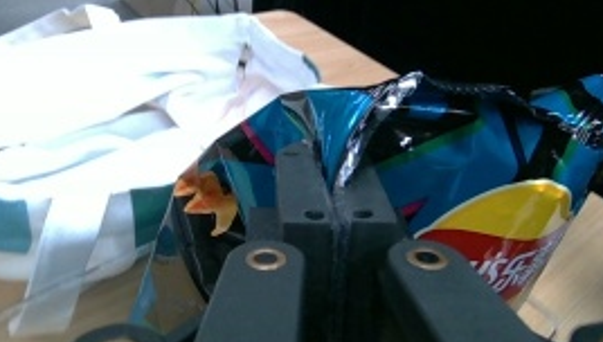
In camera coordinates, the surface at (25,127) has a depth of 14.5 inches.
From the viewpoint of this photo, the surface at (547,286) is 15.6 inches away.
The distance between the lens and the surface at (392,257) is 2.9 inches.
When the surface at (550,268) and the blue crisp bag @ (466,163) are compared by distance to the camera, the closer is the blue crisp bag @ (466,163).
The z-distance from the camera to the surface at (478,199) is 4.9 inches.
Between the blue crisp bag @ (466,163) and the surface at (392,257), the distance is 2.2 inches.
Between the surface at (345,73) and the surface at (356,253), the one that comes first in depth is the surface at (356,253).
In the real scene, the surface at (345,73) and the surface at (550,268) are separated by 12.6 inches, point to point.
